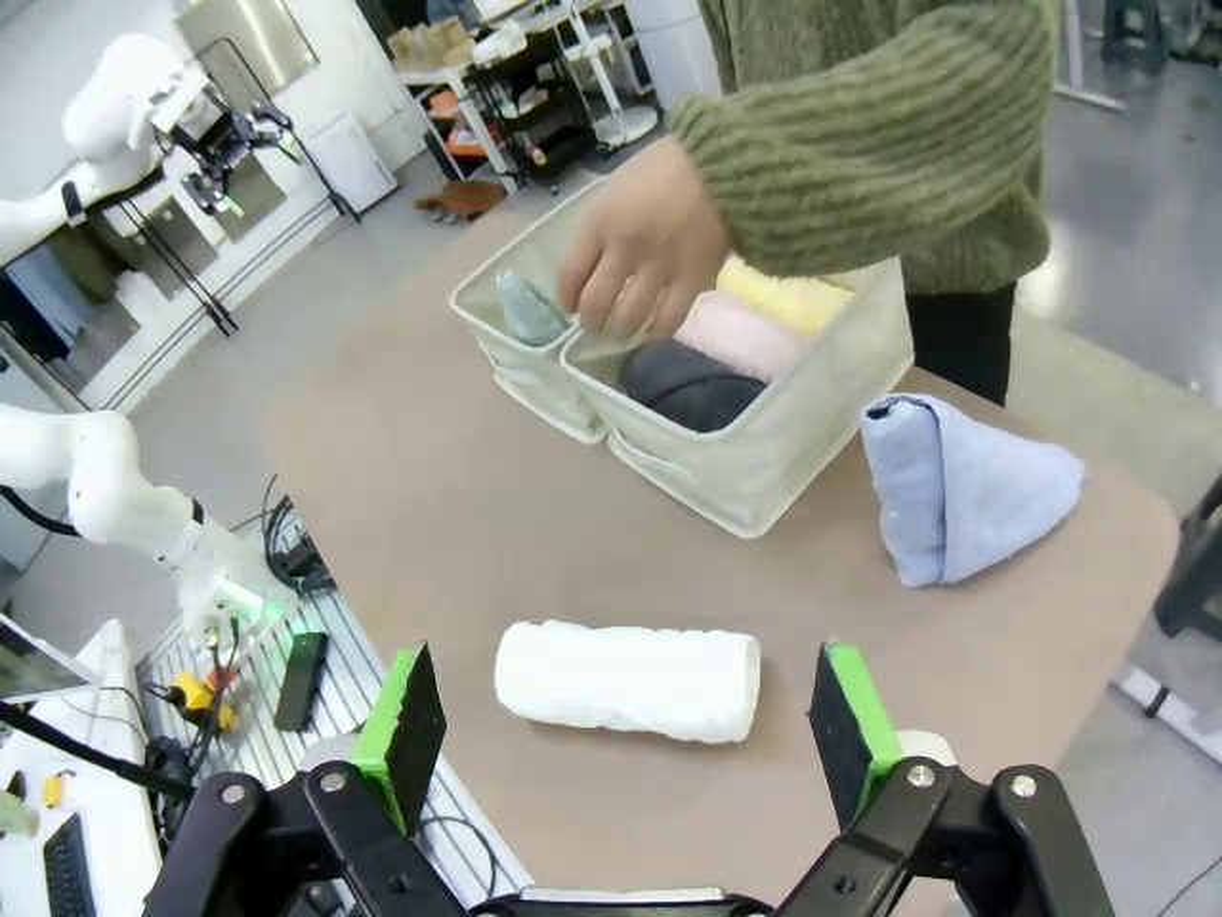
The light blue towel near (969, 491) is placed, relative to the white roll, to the right in this shot.
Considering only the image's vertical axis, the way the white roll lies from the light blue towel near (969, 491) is down.
